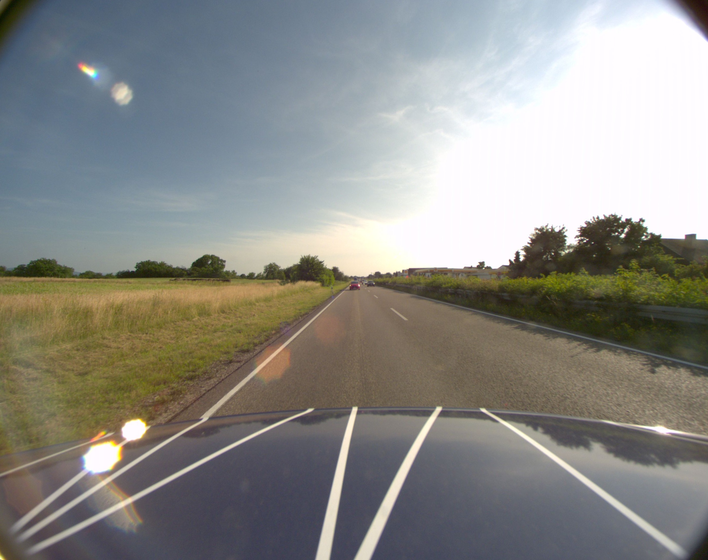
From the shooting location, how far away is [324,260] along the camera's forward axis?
55.4m

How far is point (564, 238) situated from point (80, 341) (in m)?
44.8

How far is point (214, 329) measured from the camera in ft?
31.9

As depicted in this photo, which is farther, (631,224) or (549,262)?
(549,262)

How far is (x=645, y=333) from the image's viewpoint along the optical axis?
563 centimetres

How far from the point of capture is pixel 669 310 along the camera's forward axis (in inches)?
213

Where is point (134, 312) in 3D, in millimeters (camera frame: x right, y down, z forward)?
(-8701, 1166, 9785)

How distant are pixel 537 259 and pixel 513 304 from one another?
2951 centimetres

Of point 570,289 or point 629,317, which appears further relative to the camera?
point 570,289

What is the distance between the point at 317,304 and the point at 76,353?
40.1 feet

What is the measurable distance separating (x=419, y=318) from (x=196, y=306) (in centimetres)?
1151

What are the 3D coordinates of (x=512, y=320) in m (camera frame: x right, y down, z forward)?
(5.98, 1.41, 9.45)

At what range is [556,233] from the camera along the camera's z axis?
107 feet

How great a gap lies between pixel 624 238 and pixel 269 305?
33.6m

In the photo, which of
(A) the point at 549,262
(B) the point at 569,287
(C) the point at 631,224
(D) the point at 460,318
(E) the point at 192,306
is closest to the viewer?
(B) the point at 569,287

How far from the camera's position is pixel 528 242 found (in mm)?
35308

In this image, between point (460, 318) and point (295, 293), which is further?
point (295, 293)

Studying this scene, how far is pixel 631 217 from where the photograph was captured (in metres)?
24.8

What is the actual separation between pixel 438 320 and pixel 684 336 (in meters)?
5.91

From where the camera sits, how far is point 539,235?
34.1 m

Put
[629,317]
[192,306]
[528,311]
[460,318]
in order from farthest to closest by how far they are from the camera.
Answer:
[192,306], [460,318], [528,311], [629,317]

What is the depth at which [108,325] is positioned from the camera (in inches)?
331

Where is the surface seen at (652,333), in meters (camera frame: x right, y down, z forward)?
(6.73, 1.14, 5.63)
